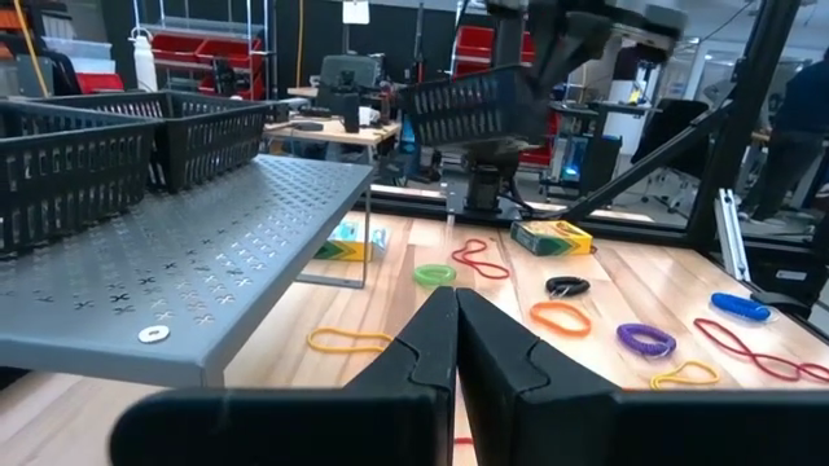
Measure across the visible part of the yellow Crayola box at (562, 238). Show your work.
True span ≈ 11.5 cm
Endpoints: (512, 238), (591, 238)
Span in pixels = 591 − 512 = 79 px
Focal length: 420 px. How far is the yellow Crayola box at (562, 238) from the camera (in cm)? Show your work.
Distance = focal length × true span ÷ span in pixels = 420 × 11.5 ÷ 79 = 61.1 cm
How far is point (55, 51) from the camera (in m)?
1.992
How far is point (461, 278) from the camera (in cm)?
51.8
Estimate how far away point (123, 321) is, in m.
0.152
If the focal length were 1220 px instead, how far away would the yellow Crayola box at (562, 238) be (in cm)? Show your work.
Distance = focal length × true span ÷ span in pixels = 1220 × 11.5 ÷ 79 = 177.6 cm
